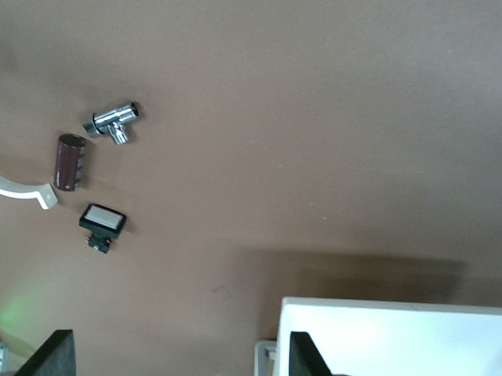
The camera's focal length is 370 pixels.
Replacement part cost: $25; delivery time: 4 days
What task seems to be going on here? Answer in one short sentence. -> A gripper seems to be positioned over a surface with small objects on it, perhaps to pick one up.
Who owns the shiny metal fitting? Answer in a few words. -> The photo can't tell us that.
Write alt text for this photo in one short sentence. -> A view from above of a few small objects scattered on a plain brown surface, with a white box-like object at the lower right.
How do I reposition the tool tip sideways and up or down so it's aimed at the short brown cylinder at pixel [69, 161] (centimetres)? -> 14.1 to the left, then 9.9 up
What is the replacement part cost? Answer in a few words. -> $25
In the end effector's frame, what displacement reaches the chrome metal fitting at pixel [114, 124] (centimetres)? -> 8.6 to the left, then 13.7 up, then 23.1 forward
